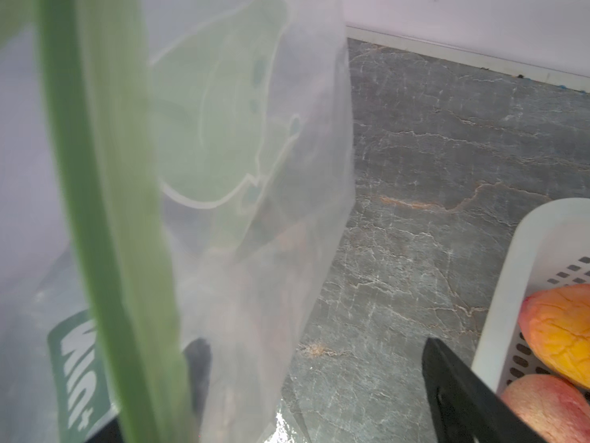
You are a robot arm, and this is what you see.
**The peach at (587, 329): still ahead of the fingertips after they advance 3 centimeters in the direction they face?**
Yep.

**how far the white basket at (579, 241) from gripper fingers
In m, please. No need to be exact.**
Looks like 0.20 meters.

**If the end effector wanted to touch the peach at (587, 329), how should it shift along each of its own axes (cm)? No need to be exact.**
The TCP reaches the peach at (587, 329) after a tool-frame translation of 18 centimeters right, 6 centimeters down and 6 centimeters forward.

